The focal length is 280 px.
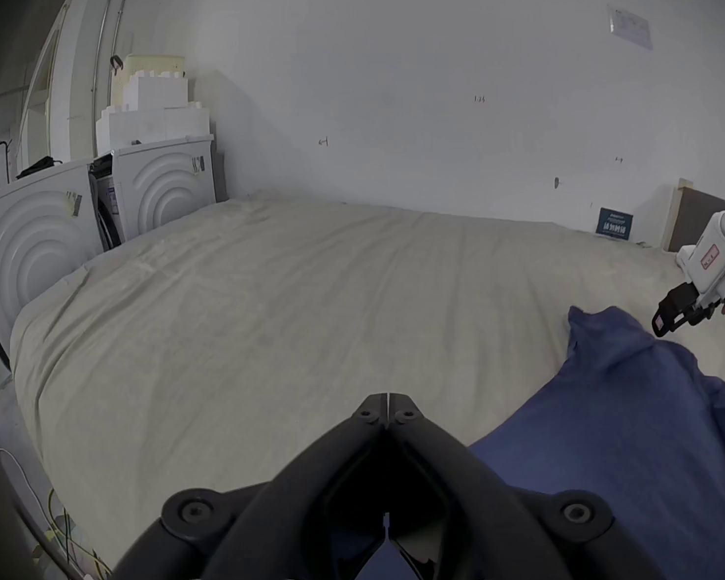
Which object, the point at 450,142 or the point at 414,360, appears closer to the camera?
the point at 414,360

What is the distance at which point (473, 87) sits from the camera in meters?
0.796

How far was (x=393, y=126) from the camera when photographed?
97.0 centimetres

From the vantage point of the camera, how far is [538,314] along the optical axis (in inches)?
15.33

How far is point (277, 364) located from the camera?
1.045ft

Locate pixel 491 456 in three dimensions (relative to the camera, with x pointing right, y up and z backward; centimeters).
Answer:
(11.3, -15.4, -20.8)

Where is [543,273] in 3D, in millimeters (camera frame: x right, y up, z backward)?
(388, 33, -519)

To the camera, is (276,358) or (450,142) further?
(450,142)

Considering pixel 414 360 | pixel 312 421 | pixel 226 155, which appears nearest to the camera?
pixel 312 421

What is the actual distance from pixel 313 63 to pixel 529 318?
125.3 centimetres

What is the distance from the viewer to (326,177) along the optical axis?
1.167 m

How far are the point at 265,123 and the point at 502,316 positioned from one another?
4.309 feet

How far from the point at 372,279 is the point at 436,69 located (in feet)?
2.957

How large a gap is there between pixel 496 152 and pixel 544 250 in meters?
0.483

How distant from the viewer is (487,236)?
73.5 centimetres

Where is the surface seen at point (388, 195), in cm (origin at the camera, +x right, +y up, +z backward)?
(10.4, 39.1, -111.2)

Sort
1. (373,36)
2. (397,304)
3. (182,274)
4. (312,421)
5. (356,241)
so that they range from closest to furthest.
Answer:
(312,421) < (397,304) < (182,274) < (356,241) < (373,36)

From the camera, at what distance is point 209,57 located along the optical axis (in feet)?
3.406

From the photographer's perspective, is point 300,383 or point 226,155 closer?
point 300,383

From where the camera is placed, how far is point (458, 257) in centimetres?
59.1

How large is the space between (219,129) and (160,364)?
1.426 metres

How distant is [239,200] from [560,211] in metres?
1.371

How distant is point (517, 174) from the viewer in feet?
2.924
